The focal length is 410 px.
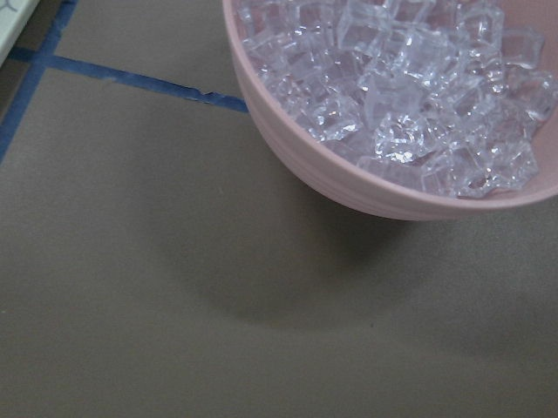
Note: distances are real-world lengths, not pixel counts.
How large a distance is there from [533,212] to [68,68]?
1.072 ft

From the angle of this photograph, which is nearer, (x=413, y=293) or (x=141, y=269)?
(x=141, y=269)

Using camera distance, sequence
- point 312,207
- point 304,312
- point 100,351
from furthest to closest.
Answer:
point 312,207 → point 304,312 → point 100,351

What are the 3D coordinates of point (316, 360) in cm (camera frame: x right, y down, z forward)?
(2.0, 8.3, 22.5)

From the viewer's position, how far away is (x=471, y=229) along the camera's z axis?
0.27 m

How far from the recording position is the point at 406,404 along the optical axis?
226 millimetres

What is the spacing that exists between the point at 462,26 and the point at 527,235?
0.474ft

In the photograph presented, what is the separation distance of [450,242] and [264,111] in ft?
0.54

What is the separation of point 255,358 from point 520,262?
18.6cm

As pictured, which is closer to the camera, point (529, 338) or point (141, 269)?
point (141, 269)

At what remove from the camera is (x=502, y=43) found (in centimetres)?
24.8

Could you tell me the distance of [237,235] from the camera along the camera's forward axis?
241mm

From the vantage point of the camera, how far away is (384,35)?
23.2 cm

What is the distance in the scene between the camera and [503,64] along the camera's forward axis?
9.58 inches

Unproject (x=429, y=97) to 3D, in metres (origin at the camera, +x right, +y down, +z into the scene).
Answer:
(0.083, -0.063, 0.225)

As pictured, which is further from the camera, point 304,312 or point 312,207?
point 312,207

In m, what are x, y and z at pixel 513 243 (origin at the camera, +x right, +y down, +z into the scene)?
(0.157, 0.022, 0.272)

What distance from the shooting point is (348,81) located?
0.23 m

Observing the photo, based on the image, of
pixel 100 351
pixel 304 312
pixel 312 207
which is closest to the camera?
pixel 100 351

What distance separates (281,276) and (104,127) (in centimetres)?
14.1

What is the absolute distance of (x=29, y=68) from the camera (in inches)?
9.99

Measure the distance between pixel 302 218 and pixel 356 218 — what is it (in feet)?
0.11

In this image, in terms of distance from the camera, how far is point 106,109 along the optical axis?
0.25 m
